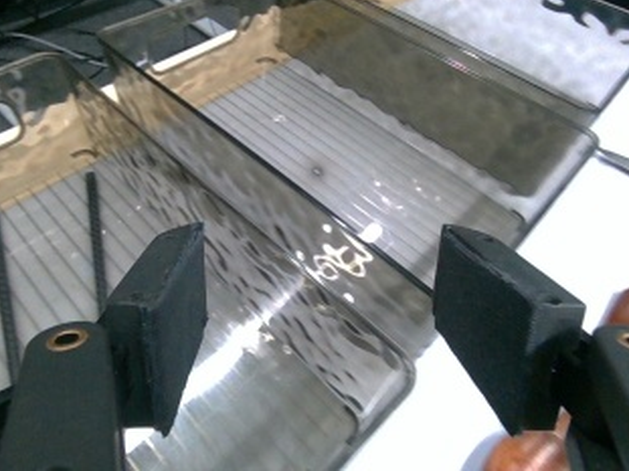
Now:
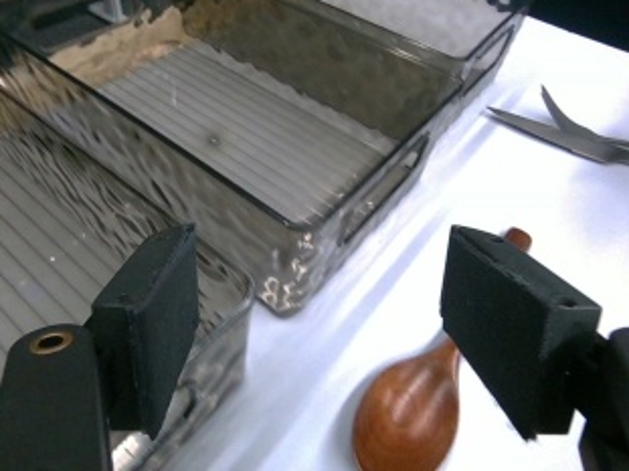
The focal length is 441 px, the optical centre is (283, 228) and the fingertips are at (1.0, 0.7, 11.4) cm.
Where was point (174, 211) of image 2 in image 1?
[293, 252]
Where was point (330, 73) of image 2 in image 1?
[439, 108]
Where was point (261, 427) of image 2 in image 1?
out of view
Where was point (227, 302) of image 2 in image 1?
[370, 371]
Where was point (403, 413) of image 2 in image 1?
out of view
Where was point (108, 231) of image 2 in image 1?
[230, 271]
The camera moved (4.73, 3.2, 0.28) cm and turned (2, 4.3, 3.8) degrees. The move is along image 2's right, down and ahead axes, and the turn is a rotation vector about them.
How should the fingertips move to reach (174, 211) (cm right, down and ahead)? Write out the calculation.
Match in image 1: (293, 252)
Lens distortion: small
Without the rotation = (293, 252) rotated by (-2, -4.3, -3.8) degrees = (262, 268)
Shift in x = 262 - 174 = 88 px
Pixels from centre = 262 - 283 = -21 px
Depth = (focal length · move right - pixels from centre · move ahead) / shift = (441 · 4.73 - (-21) · 0.28) / 88 = (2085.93 - (-5.88)) / 88 = 2091.81 / 88 = 23.8 cm
Right of the camera = (x - centre x) · depth / focal length = (174 - 283) · 23.8 / 441 = -5.9 cm
Down from the camera = (y - centre y) · depth / focal length = (211 - 228) · 23.8 / 441 = -0.9 cm
From the fingertips = (right, down, depth) - fingertips = (-5.9, -0.9, 23.8) - (1.0, 0.7, 11.4) = (-6.9, -1.6, 12.4) cm
If I closed now, would that point be between the fingertips? no
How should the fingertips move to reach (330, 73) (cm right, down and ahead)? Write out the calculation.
Match in image 1: (439, 108)
Lens distortion: small
Without the rotation = (439, 108) rotated by (-2, -4.3, -3.8) degrees = (394, 118)
Shift in x = 394 - 330 = 64 px
Pixels from centre = 394 - 283 = 111 px
Depth = (focal length · move right - pixels from centre · move ahead) / shift = (441 · 4.73 - 111 · 0.28) / 64 = (2085.93 - 31.08) / 64 = 2054.85 / 64 = 32.1 cm
Right of the camera = (x - centre x) · depth / focal length = (330 - 283) · 32.1 / 441 = 3.4 cm
Down from the camera = (y - centre y) · depth / focal length = (73 - 228) · 32.1 / 441 = -11.3 cm
From the fingertips = (right, down, depth) - fingertips = (3.4, -11.3, 32.1) - (1.0, 0.7, 11.4) = (2.4, -12.0, 20.7) cm
If I closed now, would that point be between the fingertips? no
